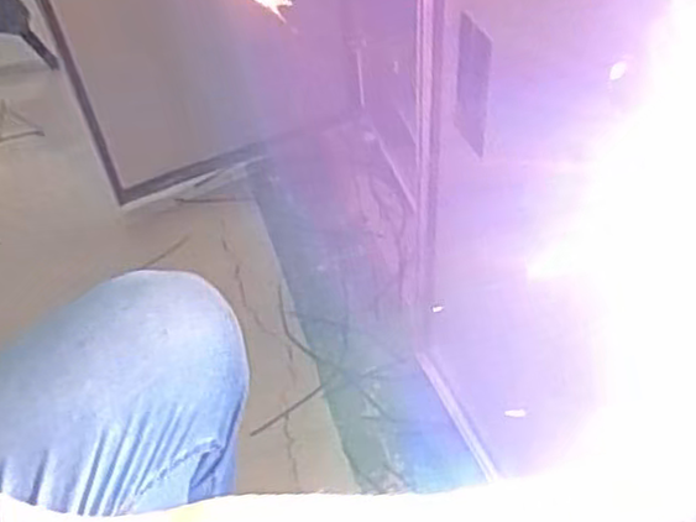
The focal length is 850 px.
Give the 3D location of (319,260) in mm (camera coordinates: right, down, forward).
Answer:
(-38, 1, 1341)

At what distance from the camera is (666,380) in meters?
1.070

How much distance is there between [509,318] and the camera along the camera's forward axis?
1179 millimetres

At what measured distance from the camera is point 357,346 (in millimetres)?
1219

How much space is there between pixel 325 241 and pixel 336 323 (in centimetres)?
16.0

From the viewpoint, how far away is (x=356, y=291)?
4.238 feet

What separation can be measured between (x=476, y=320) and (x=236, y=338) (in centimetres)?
64.1

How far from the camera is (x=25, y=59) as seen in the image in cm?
163.4

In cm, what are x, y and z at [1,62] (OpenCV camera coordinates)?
(-57.9, -33.4, 163.7)

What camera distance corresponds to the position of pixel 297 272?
132.7cm

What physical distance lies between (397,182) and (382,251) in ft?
0.484

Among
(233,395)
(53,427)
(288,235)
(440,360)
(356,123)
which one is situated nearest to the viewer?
(53,427)

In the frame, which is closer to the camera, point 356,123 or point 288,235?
point 288,235

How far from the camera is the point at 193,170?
1444 mm

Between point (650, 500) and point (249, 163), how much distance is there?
829mm

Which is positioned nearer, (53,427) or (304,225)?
(53,427)

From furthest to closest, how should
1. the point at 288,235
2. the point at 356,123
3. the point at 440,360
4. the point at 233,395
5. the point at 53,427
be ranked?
the point at 356,123
the point at 288,235
the point at 440,360
the point at 233,395
the point at 53,427

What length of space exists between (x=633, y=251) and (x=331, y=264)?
463 millimetres

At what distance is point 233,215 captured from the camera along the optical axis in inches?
54.96

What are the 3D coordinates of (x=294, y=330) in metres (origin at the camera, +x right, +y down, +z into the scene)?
(-0.072, 0.102, 1.251)

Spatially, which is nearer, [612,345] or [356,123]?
[612,345]

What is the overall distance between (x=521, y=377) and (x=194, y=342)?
68.8 centimetres

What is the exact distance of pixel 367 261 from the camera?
1325 mm
